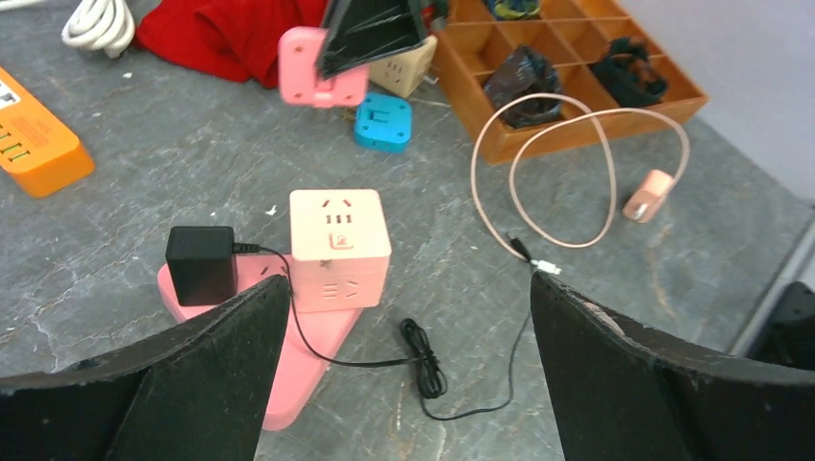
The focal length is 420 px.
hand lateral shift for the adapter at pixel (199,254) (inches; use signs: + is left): 4.7
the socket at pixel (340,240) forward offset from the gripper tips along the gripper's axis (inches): 2.9
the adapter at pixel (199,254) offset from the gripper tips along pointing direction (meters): 0.060
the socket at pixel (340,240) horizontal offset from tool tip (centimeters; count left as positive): 4.2
